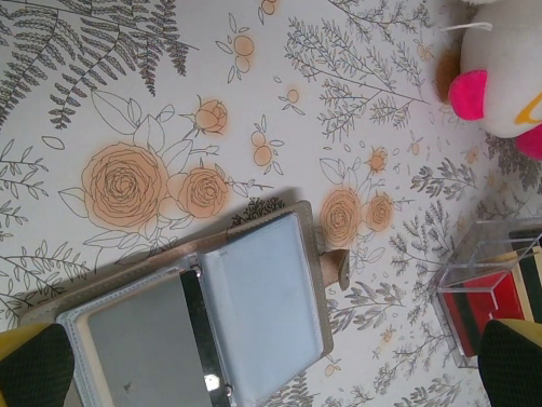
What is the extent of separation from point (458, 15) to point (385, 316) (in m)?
0.26

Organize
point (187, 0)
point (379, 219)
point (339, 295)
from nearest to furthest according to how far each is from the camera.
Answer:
point (187, 0) < point (339, 295) < point (379, 219)

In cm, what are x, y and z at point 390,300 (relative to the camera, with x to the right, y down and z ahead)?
(9.2, 7.5, 32.8)

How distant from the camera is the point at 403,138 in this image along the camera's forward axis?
323 millimetres

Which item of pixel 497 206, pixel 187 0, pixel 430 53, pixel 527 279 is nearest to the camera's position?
pixel 187 0

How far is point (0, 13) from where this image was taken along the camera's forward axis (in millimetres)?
157

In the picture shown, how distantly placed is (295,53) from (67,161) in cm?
14.4

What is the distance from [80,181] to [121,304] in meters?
0.06

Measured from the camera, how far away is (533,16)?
0.969ft

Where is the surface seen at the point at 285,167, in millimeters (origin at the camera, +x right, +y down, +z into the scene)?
(9, -21, 252)

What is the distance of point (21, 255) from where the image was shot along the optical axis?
0.556 feet

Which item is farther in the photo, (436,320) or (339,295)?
(436,320)

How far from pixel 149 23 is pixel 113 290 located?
12.4 cm

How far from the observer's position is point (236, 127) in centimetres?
22.8

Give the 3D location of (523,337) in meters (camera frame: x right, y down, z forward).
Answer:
(0.047, 0.025, 0.079)

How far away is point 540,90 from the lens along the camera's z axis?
0.31 meters

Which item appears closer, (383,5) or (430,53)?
(383,5)

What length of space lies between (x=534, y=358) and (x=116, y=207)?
16.7cm

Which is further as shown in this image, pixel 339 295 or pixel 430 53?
pixel 430 53

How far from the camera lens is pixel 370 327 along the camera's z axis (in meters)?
0.32

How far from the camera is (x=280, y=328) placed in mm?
245

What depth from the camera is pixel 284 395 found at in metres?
0.27

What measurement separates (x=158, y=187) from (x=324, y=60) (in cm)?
13.6
